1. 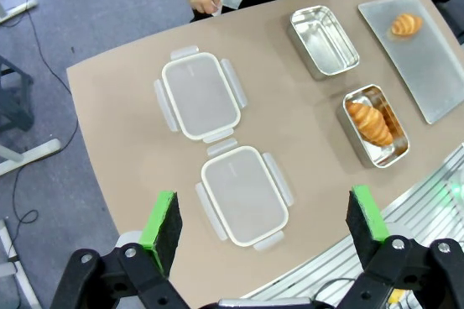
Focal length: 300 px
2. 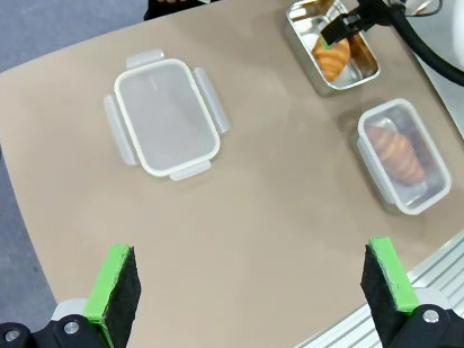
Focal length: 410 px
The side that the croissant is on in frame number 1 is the right.
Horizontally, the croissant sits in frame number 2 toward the right.
